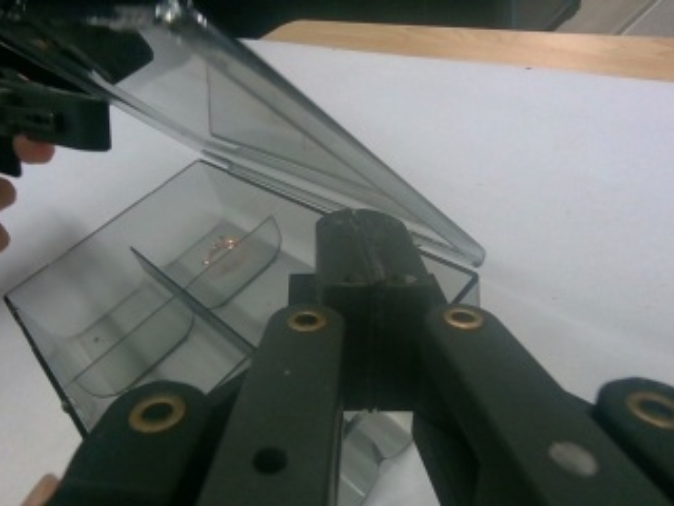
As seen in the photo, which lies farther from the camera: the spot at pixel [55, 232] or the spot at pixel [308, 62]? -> the spot at pixel [308, 62]
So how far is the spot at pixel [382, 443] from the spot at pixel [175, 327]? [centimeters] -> 12.6cm
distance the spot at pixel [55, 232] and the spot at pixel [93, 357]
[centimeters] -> 15.0cm
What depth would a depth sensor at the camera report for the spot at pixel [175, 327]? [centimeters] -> 22.6cm
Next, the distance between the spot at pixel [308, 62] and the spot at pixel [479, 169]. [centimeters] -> 25.4cm
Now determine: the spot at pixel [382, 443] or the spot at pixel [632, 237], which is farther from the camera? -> the spot at pixel [632, 237]
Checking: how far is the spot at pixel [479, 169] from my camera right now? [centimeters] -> 26.2cm
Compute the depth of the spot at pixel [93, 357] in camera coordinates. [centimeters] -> 23.4cm
